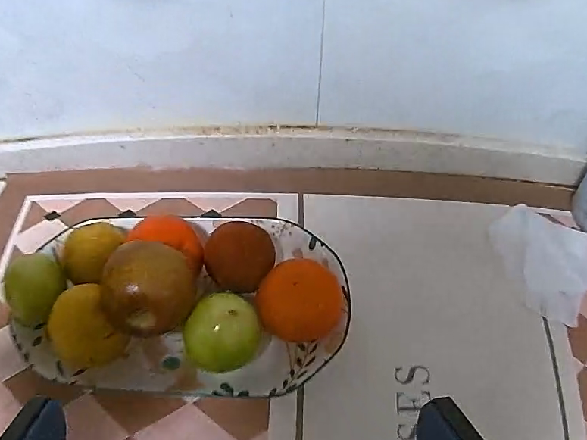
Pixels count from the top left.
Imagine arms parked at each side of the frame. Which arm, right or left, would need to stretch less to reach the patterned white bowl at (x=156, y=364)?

left

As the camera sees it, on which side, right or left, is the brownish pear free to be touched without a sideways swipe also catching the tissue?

left

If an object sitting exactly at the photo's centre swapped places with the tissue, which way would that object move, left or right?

right

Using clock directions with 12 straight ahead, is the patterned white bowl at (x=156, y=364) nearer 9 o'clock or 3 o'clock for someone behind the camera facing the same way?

9 o'clock

